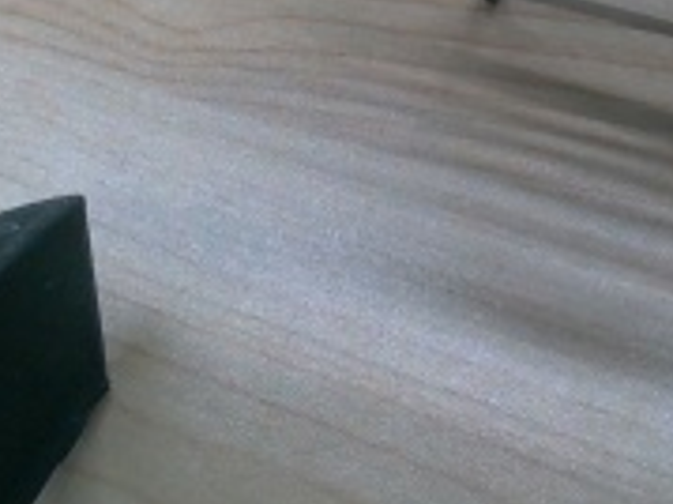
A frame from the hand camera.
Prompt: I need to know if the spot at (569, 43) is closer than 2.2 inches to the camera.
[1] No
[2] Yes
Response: 1

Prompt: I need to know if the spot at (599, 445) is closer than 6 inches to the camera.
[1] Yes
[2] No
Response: 1

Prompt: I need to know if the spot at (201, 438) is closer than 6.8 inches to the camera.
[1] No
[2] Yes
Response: 2

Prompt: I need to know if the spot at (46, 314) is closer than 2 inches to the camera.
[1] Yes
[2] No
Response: 2

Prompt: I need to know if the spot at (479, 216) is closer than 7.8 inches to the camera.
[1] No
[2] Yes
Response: 2

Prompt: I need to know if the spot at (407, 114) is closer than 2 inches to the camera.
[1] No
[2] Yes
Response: 1

